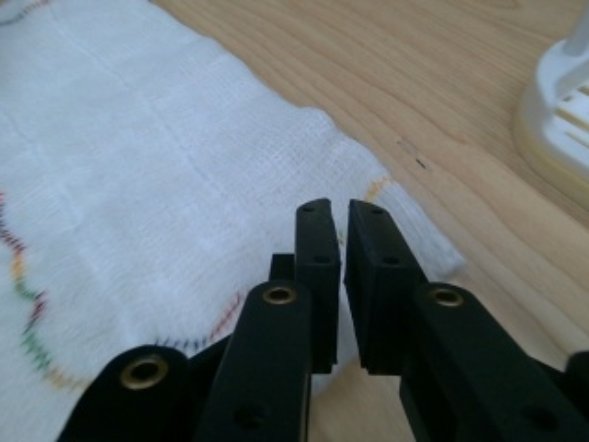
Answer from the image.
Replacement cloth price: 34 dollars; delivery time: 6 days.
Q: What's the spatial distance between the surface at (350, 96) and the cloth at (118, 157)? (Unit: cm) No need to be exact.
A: ~10 cm.
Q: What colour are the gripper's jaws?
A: Black
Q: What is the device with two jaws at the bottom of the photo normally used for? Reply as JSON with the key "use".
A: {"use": "gripping and picking up objects"}
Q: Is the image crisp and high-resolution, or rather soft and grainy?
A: Soft and grainy
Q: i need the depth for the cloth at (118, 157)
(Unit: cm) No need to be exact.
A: ~16 cm.
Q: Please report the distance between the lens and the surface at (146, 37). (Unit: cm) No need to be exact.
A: ~20 cm.
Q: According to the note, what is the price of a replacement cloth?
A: 34 dollars
